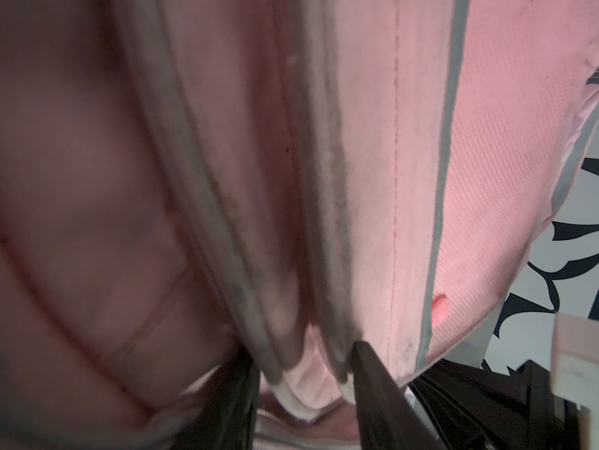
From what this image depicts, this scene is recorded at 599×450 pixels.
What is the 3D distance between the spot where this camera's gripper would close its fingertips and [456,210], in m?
0.091

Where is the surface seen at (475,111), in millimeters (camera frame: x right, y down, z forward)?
(69, -42, 96)

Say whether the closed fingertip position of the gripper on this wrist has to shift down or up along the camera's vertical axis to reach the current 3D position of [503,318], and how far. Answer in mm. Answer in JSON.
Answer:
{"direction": "down", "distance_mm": 174}

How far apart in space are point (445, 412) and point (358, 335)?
0.143 meters

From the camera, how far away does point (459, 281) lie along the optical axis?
0.135 m

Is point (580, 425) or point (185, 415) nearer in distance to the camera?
point (185, 415)

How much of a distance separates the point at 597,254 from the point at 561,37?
671mm

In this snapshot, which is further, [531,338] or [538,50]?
[531,338]

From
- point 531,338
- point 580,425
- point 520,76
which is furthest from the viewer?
point 531,338

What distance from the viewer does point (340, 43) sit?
4.9 centimetres

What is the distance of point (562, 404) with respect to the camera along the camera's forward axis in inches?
5.84

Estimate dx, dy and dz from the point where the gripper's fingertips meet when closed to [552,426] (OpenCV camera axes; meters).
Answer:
(0.141, 0.058, 0.046)

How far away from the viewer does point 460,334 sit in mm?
153

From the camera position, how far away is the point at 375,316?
9.5 centimetres

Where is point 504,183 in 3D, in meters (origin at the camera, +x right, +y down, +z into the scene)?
(0.101, -0.019, 0.121)

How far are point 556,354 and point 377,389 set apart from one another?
0.111m

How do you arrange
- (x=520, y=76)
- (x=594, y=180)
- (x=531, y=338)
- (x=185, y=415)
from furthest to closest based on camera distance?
(x=531, y=338), (x=594, y=180), (x=520, y=76), (x=185, y=415)

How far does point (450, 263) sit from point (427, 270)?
0.103 feet

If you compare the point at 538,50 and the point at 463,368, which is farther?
the point at 463,368

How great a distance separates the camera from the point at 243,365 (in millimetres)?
80

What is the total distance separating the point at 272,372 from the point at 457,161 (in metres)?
0.104

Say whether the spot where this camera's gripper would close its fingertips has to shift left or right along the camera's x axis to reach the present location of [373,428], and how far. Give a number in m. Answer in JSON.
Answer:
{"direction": "right", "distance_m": 0.020}

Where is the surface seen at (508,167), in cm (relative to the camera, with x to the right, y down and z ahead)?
(10.0, -2.6, 11.7)

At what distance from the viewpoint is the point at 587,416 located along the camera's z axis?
0.120 m

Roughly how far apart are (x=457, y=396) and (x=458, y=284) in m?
0.081

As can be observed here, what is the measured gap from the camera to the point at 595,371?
0.107 meters

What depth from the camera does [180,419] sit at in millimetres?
77
